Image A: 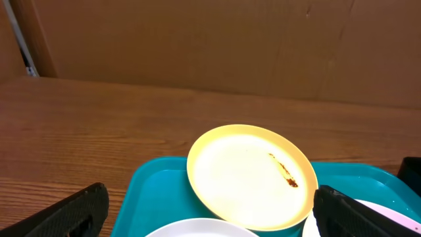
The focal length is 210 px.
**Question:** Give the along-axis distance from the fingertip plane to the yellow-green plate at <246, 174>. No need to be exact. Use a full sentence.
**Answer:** The gripper's remaining advance to be level with the yellow-green plate at <246, 174> is 184 mm.

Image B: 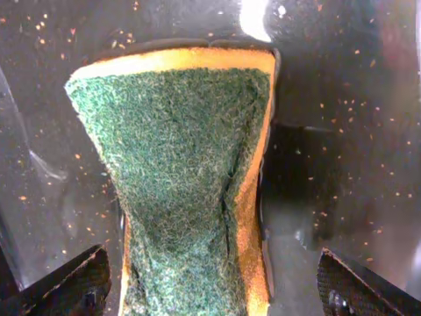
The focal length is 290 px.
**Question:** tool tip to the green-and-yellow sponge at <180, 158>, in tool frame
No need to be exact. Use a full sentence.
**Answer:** The hand-frame displacement from the fingertips to the green-and-yellow sponge at <180, 158> is 8 mm left, 41 mm up and 7 mm back.

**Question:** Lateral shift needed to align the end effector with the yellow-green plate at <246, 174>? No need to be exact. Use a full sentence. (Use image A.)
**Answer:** The lateral offset of the yellow-green plate at <246, 174> from the gripper fingertips is 54 mm right.

